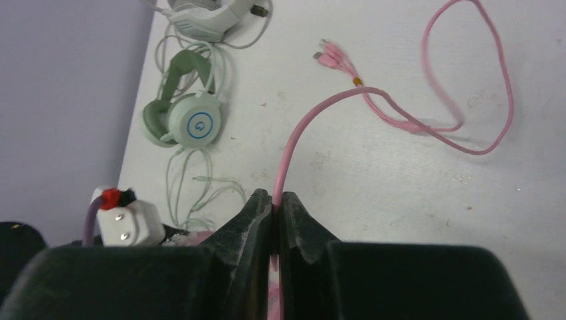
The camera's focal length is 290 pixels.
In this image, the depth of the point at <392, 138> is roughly 0.388 metres.
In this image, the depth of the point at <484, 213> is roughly 0.322 metres.
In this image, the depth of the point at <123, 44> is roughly 0.756 metres.
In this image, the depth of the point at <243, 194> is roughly 0.528 metres.
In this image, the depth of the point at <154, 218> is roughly 0.278 metres.
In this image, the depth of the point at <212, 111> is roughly 0.541 metres.
